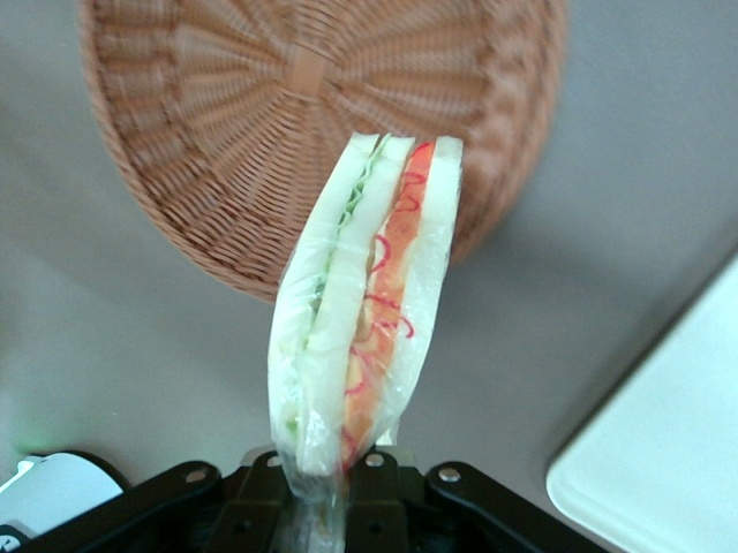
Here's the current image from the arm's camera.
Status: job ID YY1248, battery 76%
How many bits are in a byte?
Eight bits
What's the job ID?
YY1248
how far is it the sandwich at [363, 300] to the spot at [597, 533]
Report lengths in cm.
Measured in 3D, the distance from the sandwich at [363, 300] to the spot at [597, 533] is 33.6 cm.
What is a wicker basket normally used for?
It is used for holding or carrying things.
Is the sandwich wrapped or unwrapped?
Wrapped
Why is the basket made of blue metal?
It's brown wicker, not blue metal.
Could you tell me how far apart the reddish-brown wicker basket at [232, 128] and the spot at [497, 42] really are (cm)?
The estimated distance from the spot at [497, 42] to the reddish-brown wicker basket at [232, 128] is 18.4 cm.
